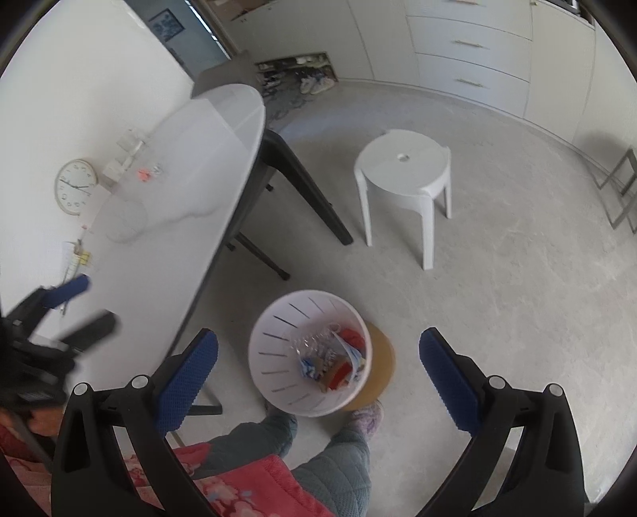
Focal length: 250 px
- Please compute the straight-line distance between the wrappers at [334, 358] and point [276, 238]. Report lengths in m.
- 0.806m
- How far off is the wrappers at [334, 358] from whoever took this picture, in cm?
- 57.6cm
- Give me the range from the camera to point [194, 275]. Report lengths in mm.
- 308mm
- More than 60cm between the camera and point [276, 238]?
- Yes
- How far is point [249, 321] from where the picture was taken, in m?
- 1.112m
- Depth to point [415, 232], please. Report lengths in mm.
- 994mm
